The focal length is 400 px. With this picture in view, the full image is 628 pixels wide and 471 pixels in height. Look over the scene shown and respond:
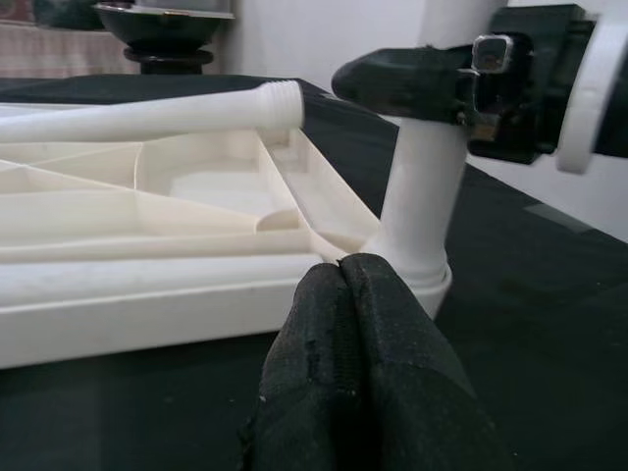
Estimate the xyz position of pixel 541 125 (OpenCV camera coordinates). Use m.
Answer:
(0.083, -0.045, 0.156)

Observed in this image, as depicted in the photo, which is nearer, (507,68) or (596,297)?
(507,68)

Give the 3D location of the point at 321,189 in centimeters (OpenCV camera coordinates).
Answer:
(-0.4, -4.2, 33.5)

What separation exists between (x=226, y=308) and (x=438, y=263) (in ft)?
0.390

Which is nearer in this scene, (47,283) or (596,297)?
(47,283)

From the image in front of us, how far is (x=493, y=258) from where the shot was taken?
13.48 inches

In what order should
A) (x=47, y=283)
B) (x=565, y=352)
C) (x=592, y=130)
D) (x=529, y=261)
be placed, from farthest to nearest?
(x=529, y=261)
(x=565, y=352)
(x=47, y=283)
(x=592, y=130)

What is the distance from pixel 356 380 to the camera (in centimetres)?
6.2

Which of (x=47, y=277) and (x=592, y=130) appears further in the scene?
(x=47, y=277)

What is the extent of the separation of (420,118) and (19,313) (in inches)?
7.70

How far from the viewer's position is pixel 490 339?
0.829 feet

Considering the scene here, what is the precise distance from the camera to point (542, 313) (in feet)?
0.926

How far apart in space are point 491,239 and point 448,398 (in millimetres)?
348

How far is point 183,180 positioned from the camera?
317 millimetres

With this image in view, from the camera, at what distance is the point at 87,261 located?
0.655 ft

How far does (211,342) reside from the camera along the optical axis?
21.6 cm

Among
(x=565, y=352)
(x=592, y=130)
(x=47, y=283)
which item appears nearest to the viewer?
(x=592, y=130)

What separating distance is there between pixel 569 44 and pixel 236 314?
18.1cm

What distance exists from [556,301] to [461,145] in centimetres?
17.7

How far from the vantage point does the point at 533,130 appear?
158mm

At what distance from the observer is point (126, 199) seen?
9.64 inches

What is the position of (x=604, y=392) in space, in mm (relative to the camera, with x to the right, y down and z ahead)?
(157, 87, 228)

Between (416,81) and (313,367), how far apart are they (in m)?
0.145
